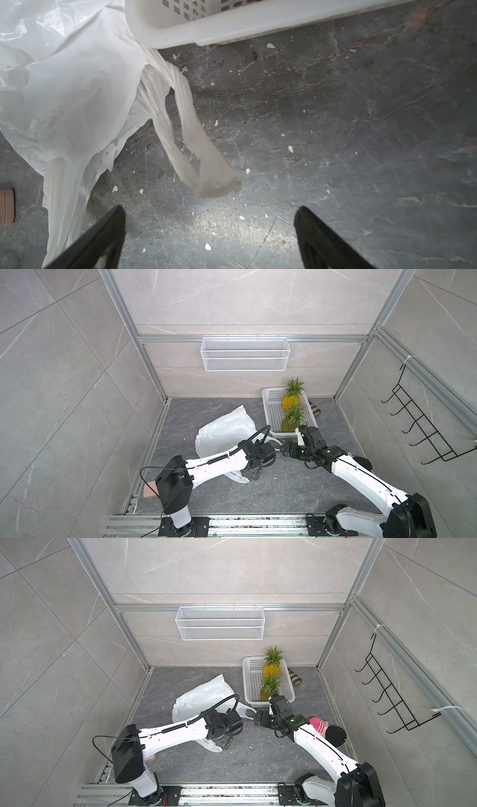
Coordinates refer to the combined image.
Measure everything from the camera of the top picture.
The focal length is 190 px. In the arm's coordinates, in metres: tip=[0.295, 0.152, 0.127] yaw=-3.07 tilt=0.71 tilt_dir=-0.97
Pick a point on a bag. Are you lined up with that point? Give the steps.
Bag: at (57, 56)
Where the gripper would land, going straight down: (257, 171)
Gap right in the picture ≈ -0.301 m
Gap up in the picture ≈ 0.151 m
Picture right, in the arm's axes = (cos(yaw), sin(yaw)) = (cos(-3.07), sin(-3.07)) = (-0.997, -0.072)
Picture up, in the arm's axes = (-sin(yaw), cos(yaw)) = (0.072, -0.997)
Move = gap right * picture right + gap up * picture up = -0.301 * (-0.997, -0.072) + 0.151 * (0.072, -0.997) = (0.311, -0.129) m
Goal = tip + move = (0.295, 0.152) + (0.311, -0.129) = (0.606, 0.023) m
Length of the move = sqrt(0.311^2 + (-0.129)^2) = 0.337 m
Lined up (within 0.02 m)? 0.337 >= 0.02, so no
